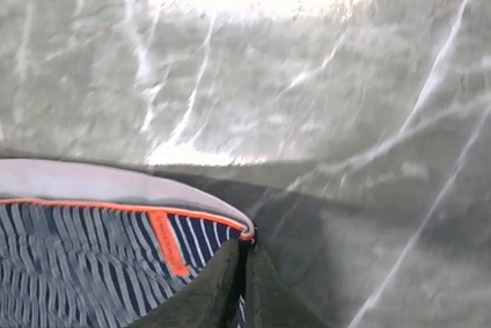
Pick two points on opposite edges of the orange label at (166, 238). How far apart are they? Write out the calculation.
Actual span: about 3.3 cm
Edges: (156, 211), (181, 276)
Apparent span = sqrt((181 - 156)^2 + (276 - 211)^2) = 70 px
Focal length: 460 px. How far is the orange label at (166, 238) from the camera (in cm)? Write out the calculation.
Depth = focal length * actual span / apparent span = 460 * 3.3 / 70 = 21.7 cm
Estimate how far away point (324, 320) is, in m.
0.189
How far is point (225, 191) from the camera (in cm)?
18.6
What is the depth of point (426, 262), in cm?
16.3
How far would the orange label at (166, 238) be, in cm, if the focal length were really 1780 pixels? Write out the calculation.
Depth = focal length * actual span / apparent span = 1780 * 3.3 / 70 = 83.9 cm
